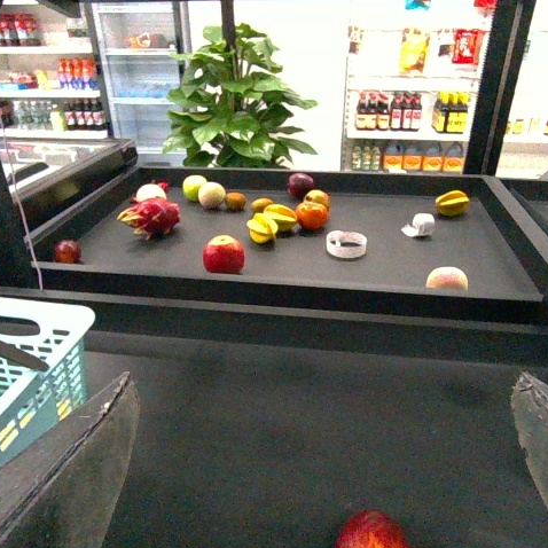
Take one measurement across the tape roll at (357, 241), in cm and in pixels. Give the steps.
Real span ≈ 9.5 cm
Edges: (327, 244), (366, 244)
Span in pixels = 366 - 327 = 39 px
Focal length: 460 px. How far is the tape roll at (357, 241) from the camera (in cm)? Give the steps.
Depth = focal length × real span / span in pixels = 460 × 9.5 / 39 = 112.1 cm
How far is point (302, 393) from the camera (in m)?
0.71
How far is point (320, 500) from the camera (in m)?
0.56
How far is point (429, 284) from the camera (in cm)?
92.0
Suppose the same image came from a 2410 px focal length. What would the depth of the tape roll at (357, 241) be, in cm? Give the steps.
Depth = focal length × real span / span in pixels = 2410 × 9.5 / 39 = 587.1 cm
